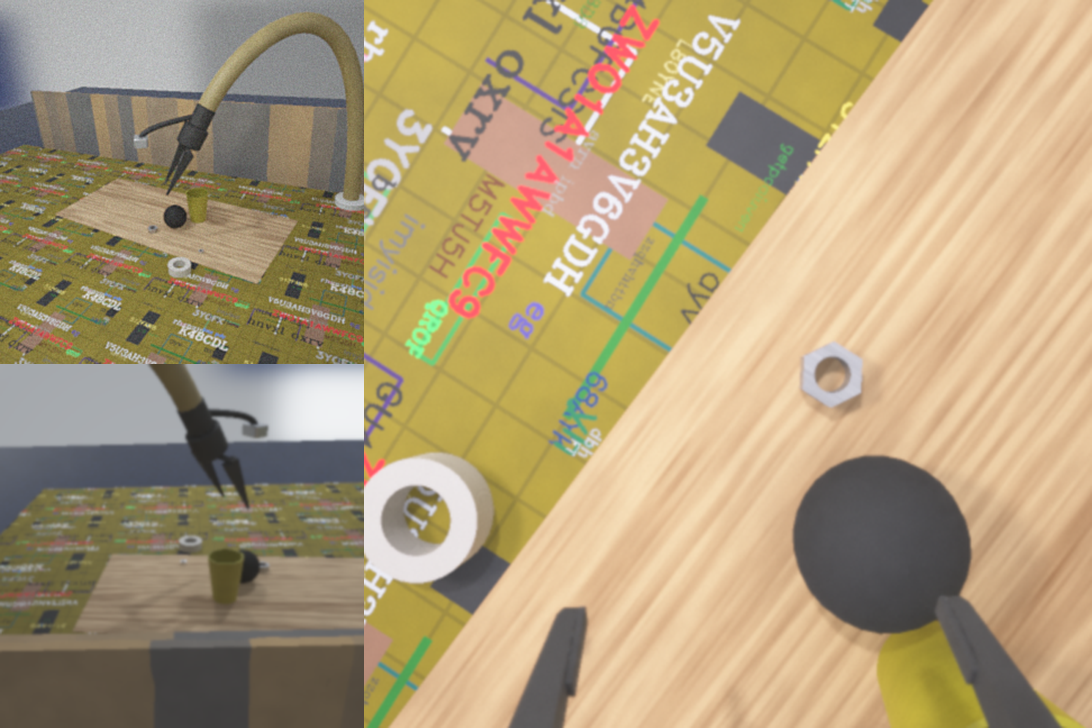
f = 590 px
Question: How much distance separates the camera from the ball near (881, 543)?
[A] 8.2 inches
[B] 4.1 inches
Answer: A

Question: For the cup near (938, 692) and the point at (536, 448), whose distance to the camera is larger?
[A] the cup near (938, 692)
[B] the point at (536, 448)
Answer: B

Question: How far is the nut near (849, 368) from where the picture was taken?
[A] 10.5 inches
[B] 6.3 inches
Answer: A

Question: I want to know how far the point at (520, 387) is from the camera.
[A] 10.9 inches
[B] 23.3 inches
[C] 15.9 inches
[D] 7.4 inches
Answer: A

